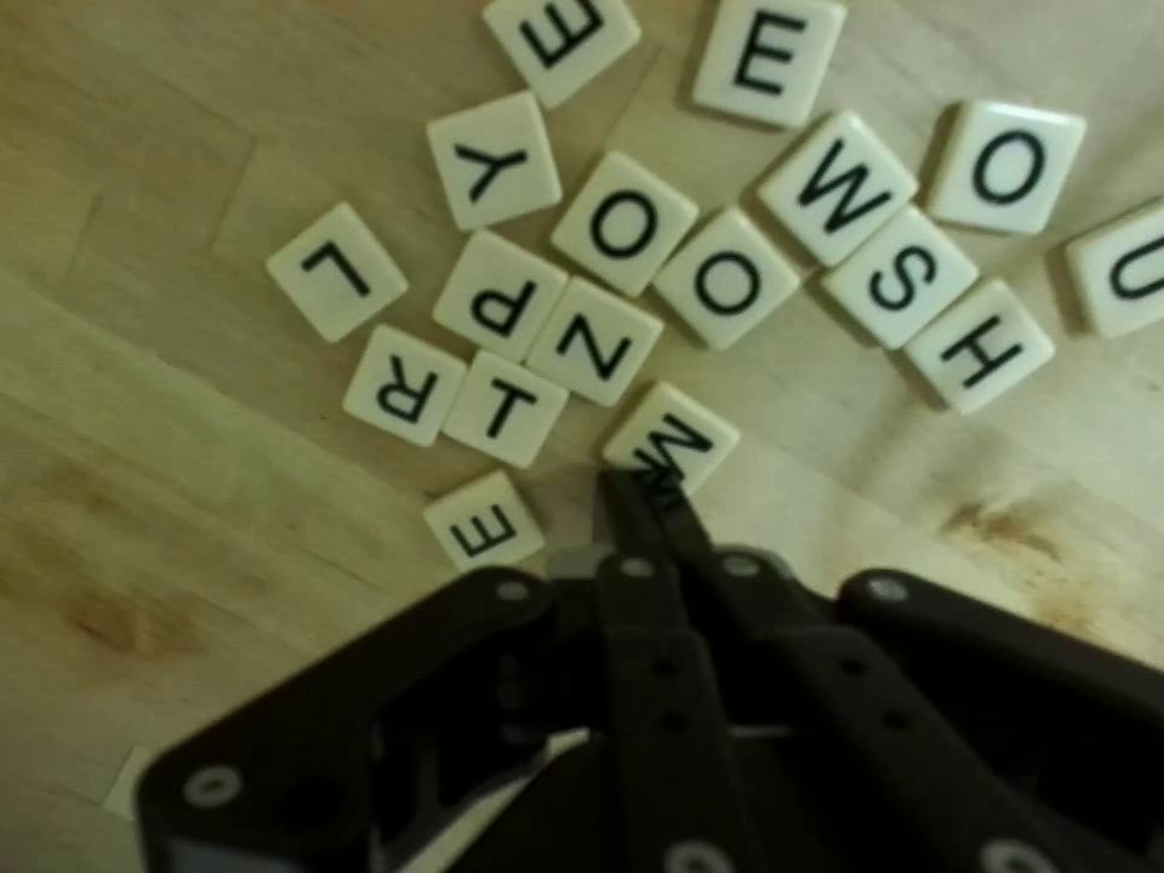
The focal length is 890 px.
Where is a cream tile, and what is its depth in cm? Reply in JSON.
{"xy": [725, 280], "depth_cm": 15.3}
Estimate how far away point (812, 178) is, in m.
0.146
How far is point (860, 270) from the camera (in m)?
0.151
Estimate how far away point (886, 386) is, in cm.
16.3
